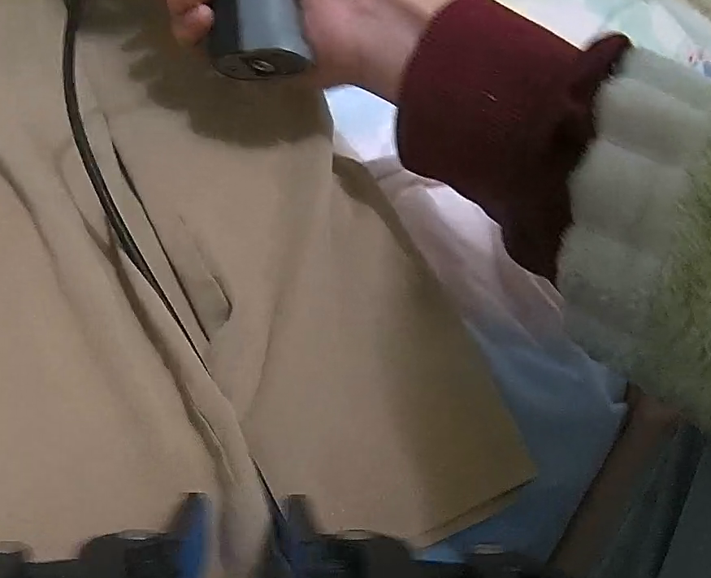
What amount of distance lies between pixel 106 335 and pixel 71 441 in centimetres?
3.9

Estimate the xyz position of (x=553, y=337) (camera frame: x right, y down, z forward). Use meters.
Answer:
(0.098, 0.022, 0.291)

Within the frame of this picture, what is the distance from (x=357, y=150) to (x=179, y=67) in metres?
0.111

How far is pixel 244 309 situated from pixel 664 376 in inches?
5.89

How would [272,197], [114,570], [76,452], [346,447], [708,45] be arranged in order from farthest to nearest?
[708,45], [272,197], [346,447], [76,452], [114,570]

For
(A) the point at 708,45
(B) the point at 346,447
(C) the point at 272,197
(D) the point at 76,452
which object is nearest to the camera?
(D) the point at 76,452

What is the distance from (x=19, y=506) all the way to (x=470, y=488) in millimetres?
148

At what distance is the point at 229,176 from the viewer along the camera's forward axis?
26.3 cm

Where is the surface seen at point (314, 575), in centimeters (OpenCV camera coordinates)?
(-0.6, 4.8, 9.7)

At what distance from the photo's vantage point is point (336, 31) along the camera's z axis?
0.246 metres

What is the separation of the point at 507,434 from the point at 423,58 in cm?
14.5

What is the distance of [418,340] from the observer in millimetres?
241

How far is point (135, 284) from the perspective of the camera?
205 mm

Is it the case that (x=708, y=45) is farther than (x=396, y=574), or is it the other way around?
(x=708, y=45)

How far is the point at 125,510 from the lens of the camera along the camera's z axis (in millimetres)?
157

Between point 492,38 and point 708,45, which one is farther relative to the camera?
point 708,45

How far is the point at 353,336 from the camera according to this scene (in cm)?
23.1

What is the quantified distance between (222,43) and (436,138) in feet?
0.319

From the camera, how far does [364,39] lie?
242mm

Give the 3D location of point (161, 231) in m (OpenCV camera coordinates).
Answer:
(-0.075, -0.023, 0.231)

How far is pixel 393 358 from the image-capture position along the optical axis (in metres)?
0.231

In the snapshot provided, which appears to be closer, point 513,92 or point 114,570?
point 114,570

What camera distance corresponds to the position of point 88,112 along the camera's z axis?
264mm
